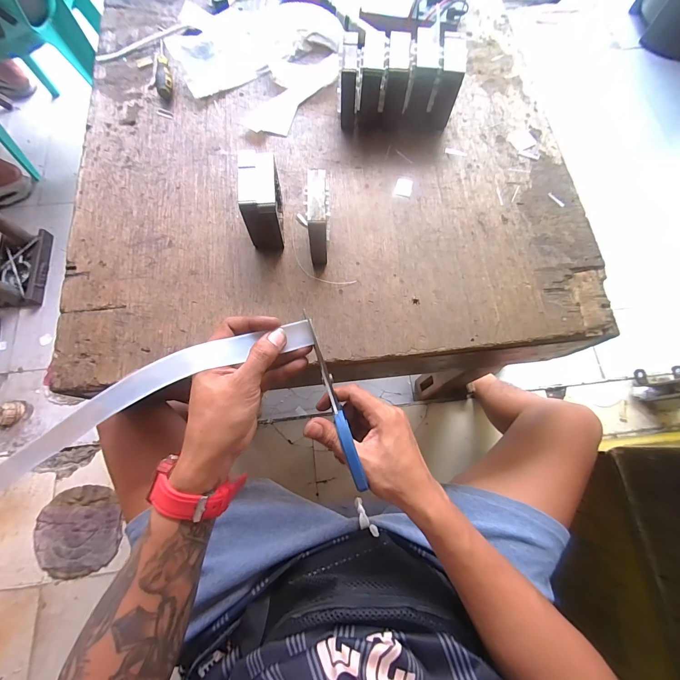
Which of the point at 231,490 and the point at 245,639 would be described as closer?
the point at 231,490

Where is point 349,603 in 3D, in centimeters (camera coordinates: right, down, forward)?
(0.9, 26.1, 32.8)

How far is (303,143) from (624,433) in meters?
0.981

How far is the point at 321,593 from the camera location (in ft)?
1.139

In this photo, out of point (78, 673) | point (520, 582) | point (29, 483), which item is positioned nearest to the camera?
point (78, 673)

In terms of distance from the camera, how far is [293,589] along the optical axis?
365mm

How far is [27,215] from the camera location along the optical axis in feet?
3.903

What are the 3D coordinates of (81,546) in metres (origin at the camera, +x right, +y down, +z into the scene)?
(-0.582, 0.464, 0.745)

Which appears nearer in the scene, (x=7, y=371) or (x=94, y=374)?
(x=94, y=374)

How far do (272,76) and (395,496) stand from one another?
581 millimetres

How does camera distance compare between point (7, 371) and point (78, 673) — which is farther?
point (7, 371)

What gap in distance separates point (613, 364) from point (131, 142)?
5.618ft

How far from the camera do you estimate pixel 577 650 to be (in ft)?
0.930

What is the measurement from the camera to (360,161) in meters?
0.447

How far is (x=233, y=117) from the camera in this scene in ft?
1.519

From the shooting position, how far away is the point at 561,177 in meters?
0.447

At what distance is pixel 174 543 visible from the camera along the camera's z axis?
0.890ft

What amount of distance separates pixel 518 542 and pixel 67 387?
0.557 m

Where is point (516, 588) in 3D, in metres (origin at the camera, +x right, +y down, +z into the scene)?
(0.162, 0.228, 0.304)

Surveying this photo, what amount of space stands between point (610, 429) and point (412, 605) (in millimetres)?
791

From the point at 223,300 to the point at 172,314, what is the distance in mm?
58

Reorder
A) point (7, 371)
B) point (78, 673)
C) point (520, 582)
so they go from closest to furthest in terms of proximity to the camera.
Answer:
point (78, 673)
point (520, 582)
point (7, 371)

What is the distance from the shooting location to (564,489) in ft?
1.474
